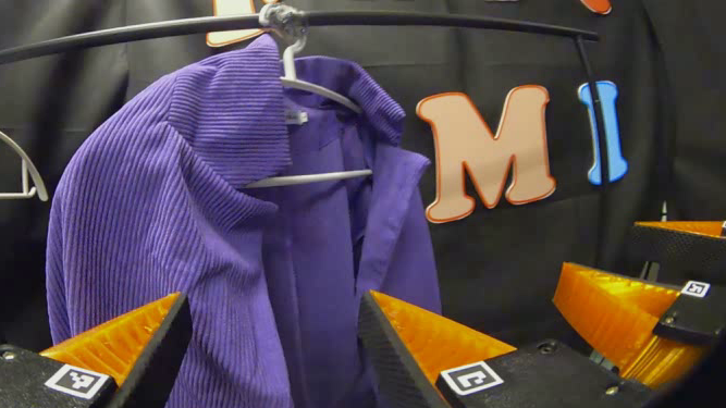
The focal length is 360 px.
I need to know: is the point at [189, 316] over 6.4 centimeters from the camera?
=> Yes
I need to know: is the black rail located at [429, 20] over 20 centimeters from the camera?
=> Yes
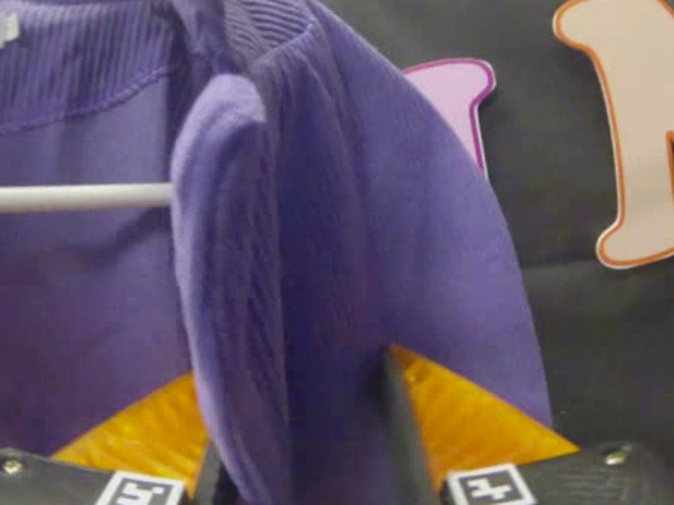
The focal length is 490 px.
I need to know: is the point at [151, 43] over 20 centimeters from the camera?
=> No
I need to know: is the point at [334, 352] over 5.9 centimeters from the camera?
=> Yes
